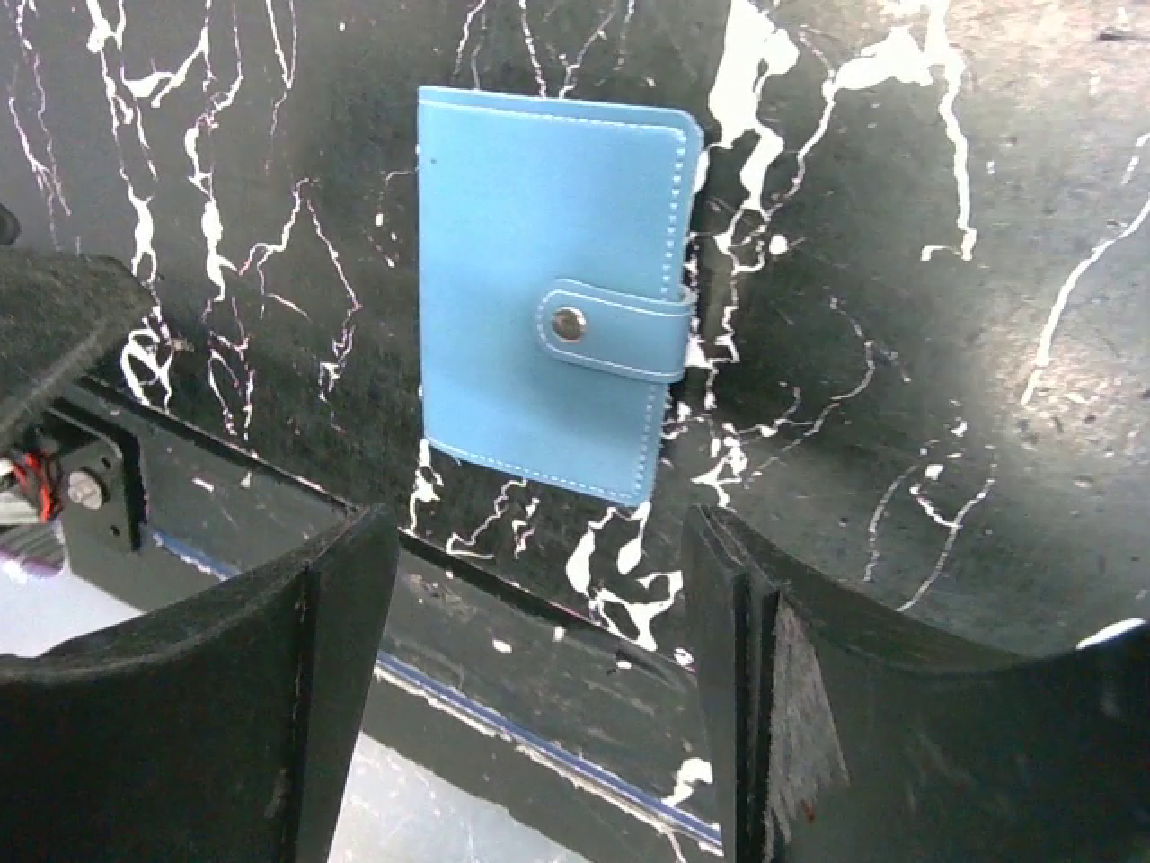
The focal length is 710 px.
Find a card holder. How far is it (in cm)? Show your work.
Position in the image: (557, 306)
Edge pixels: (541, 480), (561, 99)
Size in the image = sqrt((561 - 541)^2 + (480 - 99)^2) = 382 px
Real size ≈ 10.2 cm
Distance from the camera = focal length * real size / size in the image = 710 * 10.2 / 382 = 19.0 cm
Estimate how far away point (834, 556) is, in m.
0.208
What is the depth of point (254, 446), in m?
0.283
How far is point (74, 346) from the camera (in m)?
0.128
